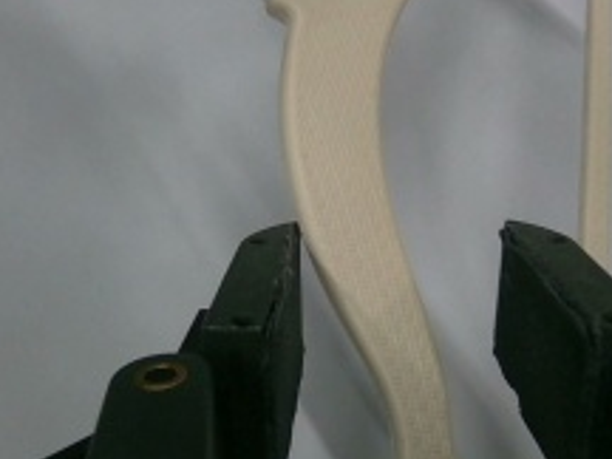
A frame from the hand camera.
[request] Is point [60, 420] nearer than 9 cm to the camera or not? Yes or no?
[reply] no
[request] Order point [375, 443] and point [310, 216] by distance to the camera: which is closest?
[reply] point [310, 216]
[request] Is point [1, 256] less than 8 cm from the camera? Yes or no?
[reply] no
